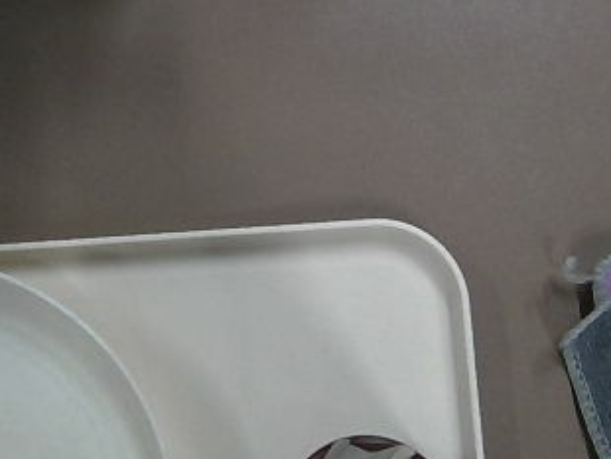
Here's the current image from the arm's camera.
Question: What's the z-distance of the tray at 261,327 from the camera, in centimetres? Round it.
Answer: 35 cm.

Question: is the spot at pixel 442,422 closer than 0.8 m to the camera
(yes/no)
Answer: Yes.

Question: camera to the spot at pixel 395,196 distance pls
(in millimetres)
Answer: 362 mm.

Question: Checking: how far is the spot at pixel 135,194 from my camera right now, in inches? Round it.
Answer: 14 in.

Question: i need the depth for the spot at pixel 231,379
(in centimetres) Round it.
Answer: 35 cm.

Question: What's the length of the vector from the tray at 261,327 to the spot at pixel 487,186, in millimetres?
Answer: 106 mm.

